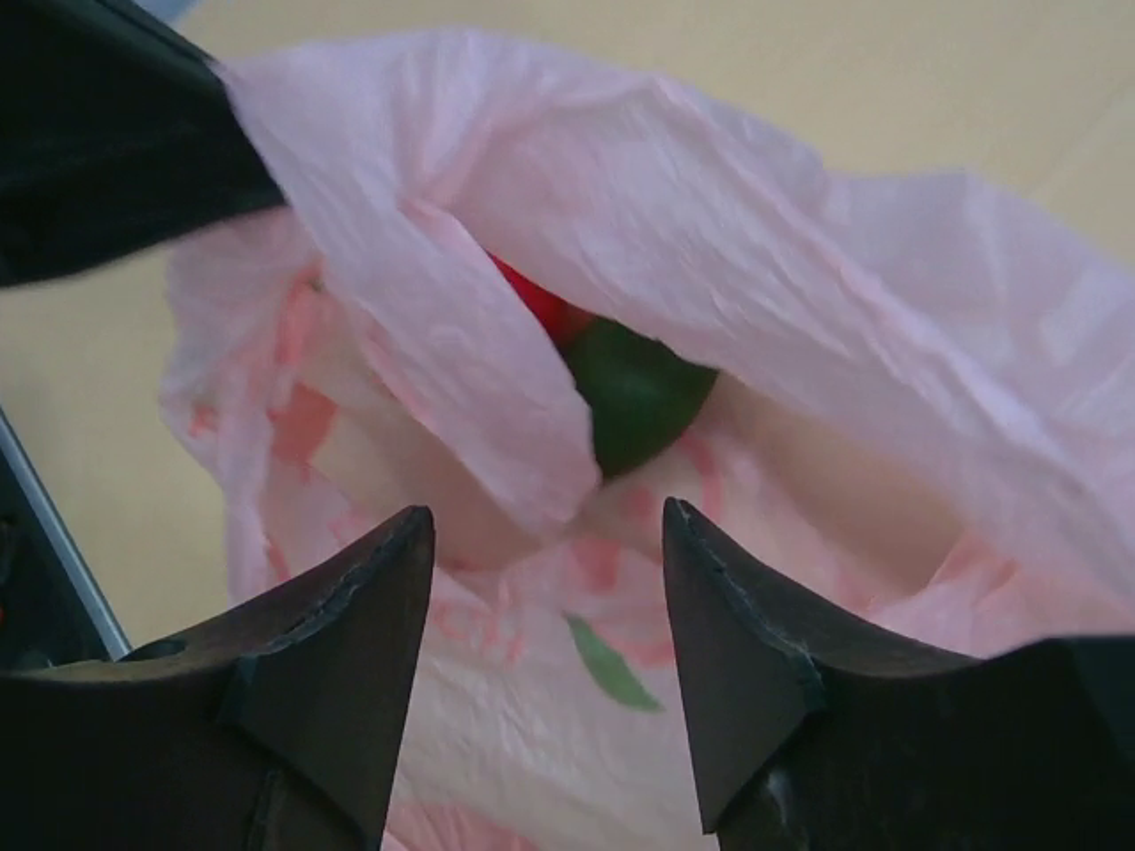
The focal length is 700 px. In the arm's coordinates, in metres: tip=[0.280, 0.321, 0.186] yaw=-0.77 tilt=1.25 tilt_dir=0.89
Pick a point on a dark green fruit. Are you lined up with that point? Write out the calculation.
Dark green fruit: at (644, 394)
Spot straight below the gripper: (663, 603)
Error right in the image ~ 0.007 m (measured parallel to the ground, though from here the point appears left of the landing spot)
Error up in the image ~ 0.066 m
Image right, in the arm's axes = (cos(yaw), sin(yaw)) = (cos(-0.77), sin(-0.77)) = (0.718, -0.696)
Image up, in the arm's axes = (-sin(yaw), cos(yaw)) = (0.696, 0.718)
Move = error right * image right + error up * image up = 0.007 * (0.718, -0.696) + 0.066 * (0.696, 0.718) = (0.051, 0.043) m
New position = tip + move = (0.280, 0.321) + (0.051, 0.043) = (0.331, 0.364) m
Distance to move = sqrt(0.051**2 + 0.043**2) = 0.067 m
Lined up (within 0.02 m)? 0.067 >= 0.02, so no
